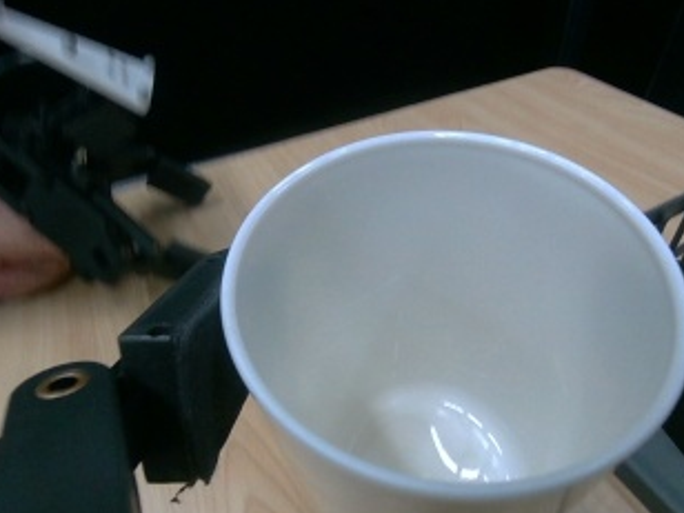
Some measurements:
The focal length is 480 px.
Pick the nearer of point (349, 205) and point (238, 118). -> point (349, 205)
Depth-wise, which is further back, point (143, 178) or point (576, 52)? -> point (576, 52)
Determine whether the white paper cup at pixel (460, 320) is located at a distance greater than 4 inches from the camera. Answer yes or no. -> yes
